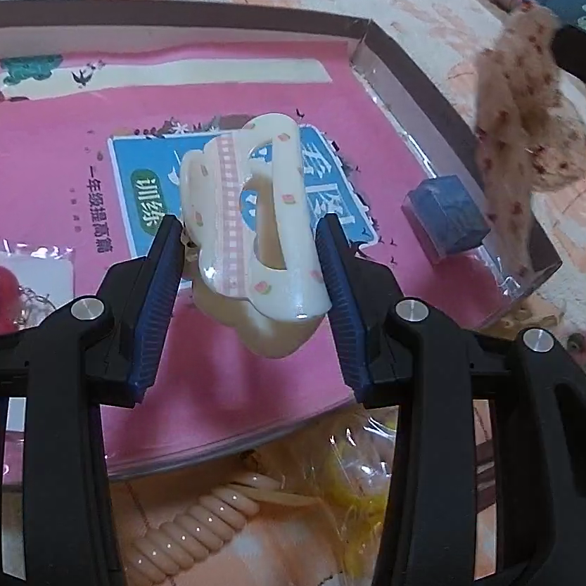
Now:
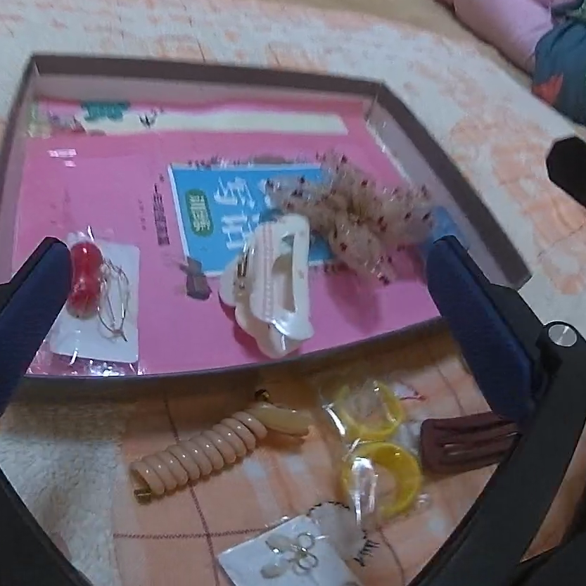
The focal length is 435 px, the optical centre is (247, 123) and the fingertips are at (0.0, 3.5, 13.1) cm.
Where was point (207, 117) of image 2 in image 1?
[158, 68]
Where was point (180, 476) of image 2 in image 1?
[153, 575]
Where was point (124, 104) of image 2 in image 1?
[54, 59]
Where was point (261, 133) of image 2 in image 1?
[226, 85]
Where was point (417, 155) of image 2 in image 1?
[415, 106]
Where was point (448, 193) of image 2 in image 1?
[454, 153]
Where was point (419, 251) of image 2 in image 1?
[427, 230]
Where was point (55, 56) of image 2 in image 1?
out of view
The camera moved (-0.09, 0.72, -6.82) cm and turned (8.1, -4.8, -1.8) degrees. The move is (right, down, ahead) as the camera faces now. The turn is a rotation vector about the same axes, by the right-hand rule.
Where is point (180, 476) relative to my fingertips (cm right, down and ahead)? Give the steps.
Same point in image 1: (153, 575)
Lens distortion: too large to triangulate
Estimated depth ≈ 12.2 cm
Right of the camera ≈ -2.5 cm
Down from the camera ≈ 13.3 cm
Offset = (right, down, depth) - fingertips = (-2.5, 13.3, 12.2) - (0.0, 3.5, 13.1) = (-2.5, 9.8, -0.9) cm
Is that point where the fingertips would close? no
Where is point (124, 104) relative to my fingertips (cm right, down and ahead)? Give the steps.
Same point in image 1: (54, 59)
Lens distortion: too large to triangulate
Estimated depth ≈ 31.8 cm
Right of the camera ≈ -9.3 cm
Down from the camera ≈ -1.5 cm
Offset = (right, down, depth) - fingertips = (-9.3, -1.5, 31.8) - (0.0, 3.5, 13.1) = (-9.3, -5.0, 18.7) cm
Is that point where the fingertips would close? no
